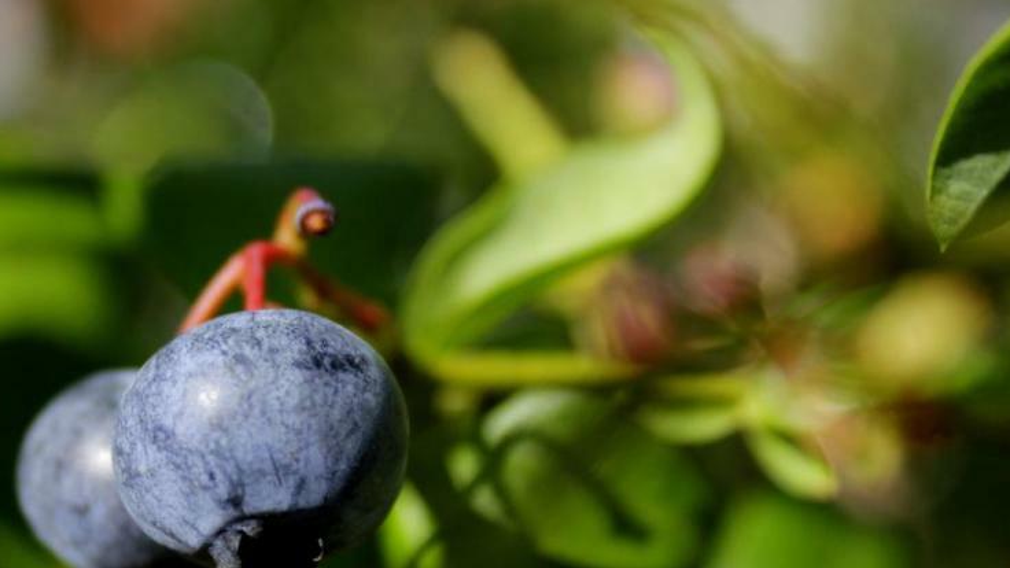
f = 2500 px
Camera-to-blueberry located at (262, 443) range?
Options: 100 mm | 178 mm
100 mm
